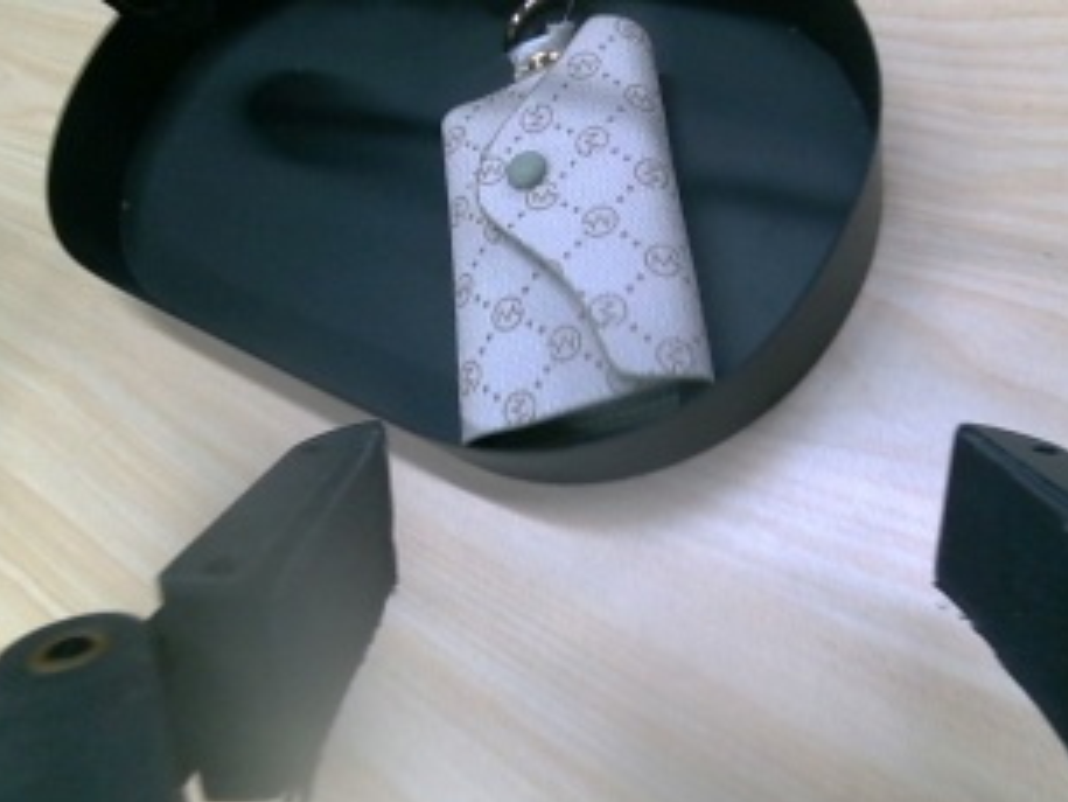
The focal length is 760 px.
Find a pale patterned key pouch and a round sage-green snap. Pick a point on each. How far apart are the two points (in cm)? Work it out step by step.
Pale patterned key pouch: pixel (579, 323), depth: about 17.5 cm
Round sage-green snap: pixel (530, 166), depth: about 18.7 cm
Offset in the image plane: about 4.2 cm
Depth offset = 18.7 - 17.5 = 1.2 cm
Distance = sqrt(offset in the image plane^2 + depth offset^2) = sqrt(4.2^2 + 1.2^2) = 4.4 cm
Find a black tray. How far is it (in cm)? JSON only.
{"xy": [246, 190], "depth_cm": 27.0}
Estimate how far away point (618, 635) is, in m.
0.17
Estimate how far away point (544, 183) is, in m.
0.19
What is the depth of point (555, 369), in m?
0.17
